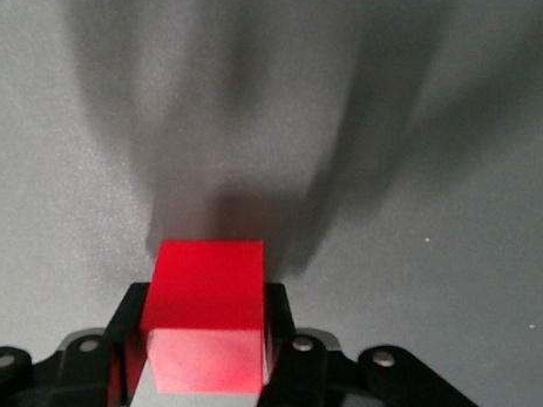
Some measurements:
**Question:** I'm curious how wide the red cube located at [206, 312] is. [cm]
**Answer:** Around 3.6 cm, I'd say.

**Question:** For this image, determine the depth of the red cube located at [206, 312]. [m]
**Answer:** 0.132 m.

